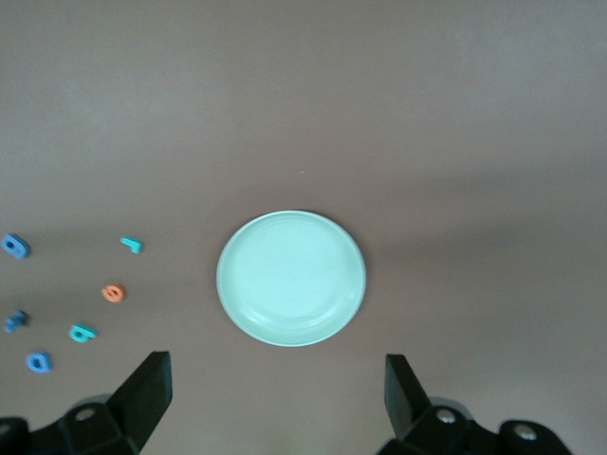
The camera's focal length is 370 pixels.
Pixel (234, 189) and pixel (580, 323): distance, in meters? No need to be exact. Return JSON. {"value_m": 0.54}
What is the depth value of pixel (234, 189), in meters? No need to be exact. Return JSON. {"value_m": 0.49}
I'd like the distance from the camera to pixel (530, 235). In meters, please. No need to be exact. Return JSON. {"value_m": 0.50}
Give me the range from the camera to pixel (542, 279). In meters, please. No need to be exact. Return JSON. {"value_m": 0.52}
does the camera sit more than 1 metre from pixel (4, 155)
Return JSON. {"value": false}
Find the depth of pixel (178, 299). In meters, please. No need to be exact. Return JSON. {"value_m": 0.53}
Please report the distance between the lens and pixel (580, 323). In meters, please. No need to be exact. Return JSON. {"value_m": 0.53}
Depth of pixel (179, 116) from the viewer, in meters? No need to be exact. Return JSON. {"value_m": 0.46}
